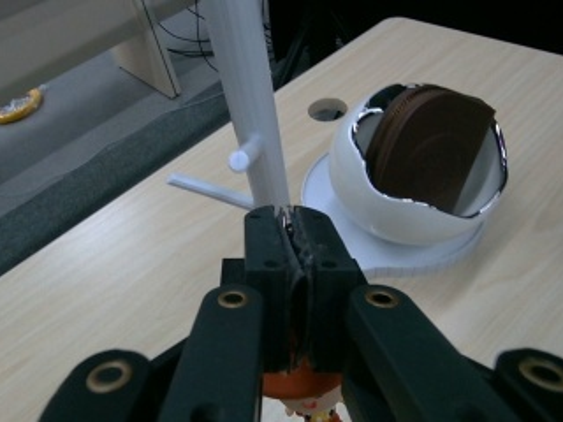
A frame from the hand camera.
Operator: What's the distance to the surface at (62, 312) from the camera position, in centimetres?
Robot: Roughly 34 centimetres.
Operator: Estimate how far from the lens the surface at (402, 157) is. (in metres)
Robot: Roughly 0.27 metres.
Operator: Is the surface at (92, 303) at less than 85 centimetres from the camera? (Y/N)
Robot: Y.
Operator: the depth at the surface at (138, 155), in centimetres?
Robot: Roughly 151 centimetres.
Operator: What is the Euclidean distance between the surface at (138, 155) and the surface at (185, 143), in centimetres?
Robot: Roughly 20 centimetres.
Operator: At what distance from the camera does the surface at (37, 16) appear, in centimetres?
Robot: Roughly 112 centimetres.
